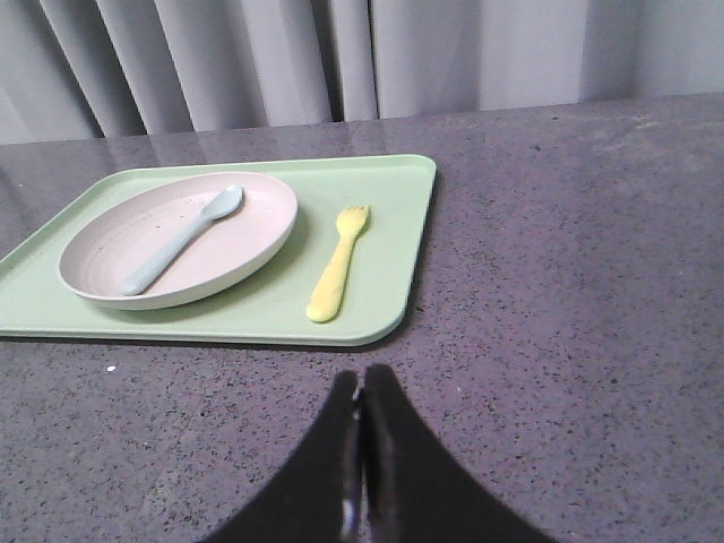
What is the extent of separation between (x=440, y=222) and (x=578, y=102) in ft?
0.932

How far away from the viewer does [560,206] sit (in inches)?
17.99

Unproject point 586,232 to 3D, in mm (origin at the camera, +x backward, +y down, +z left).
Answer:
(-420, -19, -171)

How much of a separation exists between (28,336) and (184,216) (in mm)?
168

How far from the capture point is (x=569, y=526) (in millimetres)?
245

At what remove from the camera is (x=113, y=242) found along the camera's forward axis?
1.635 feet

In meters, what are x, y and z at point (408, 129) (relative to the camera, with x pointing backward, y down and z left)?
(-0.638, -0.148, -0.058)

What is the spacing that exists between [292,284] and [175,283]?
94 mm

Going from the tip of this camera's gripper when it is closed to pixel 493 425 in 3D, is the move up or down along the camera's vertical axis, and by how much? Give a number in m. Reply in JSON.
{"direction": "down", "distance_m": 0.056}

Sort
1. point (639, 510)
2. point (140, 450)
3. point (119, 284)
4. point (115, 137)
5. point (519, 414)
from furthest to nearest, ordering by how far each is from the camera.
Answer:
point (115, 137) > point (119, 284) > point (140, 450) > point (519, 414) > point (639, 510)

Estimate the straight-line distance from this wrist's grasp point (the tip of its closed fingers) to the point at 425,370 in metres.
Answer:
0.221

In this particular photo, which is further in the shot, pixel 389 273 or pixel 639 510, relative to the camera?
pixel 389 273

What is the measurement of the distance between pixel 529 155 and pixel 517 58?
0.153 metres

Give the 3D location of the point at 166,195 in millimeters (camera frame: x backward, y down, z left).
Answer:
(-544, -62, 187)

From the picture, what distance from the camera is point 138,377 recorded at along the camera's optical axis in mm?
366

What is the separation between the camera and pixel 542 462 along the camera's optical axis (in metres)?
0.272

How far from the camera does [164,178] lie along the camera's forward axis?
622 mm

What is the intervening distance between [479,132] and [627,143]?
145 mm

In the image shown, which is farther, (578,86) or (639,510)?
(578,86)

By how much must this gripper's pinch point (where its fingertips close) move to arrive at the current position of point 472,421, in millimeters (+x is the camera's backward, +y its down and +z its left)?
(-181, 55, -57)

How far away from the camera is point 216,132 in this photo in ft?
2.372

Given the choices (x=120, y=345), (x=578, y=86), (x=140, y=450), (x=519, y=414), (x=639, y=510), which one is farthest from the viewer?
(x=578, y=86)

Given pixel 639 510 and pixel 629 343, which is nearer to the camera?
pixel 639 510

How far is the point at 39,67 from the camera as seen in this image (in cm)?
75.7

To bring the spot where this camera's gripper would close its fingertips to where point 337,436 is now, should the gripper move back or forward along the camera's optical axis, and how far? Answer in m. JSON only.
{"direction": "back", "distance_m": 0.031}

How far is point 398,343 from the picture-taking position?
354mm

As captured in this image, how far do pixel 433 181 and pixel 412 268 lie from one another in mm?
143
